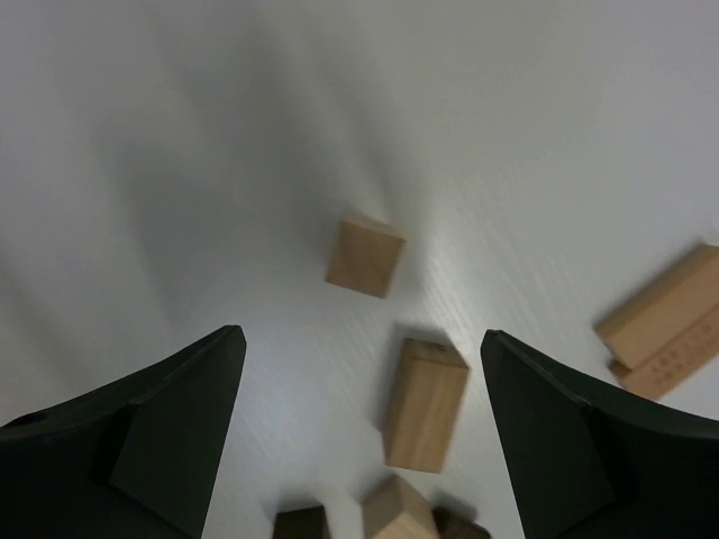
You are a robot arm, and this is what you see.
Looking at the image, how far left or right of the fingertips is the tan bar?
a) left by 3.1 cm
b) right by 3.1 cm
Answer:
b)
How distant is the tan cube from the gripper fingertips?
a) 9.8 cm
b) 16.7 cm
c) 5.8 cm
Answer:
c)
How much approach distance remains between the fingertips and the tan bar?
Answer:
1.2 cm.
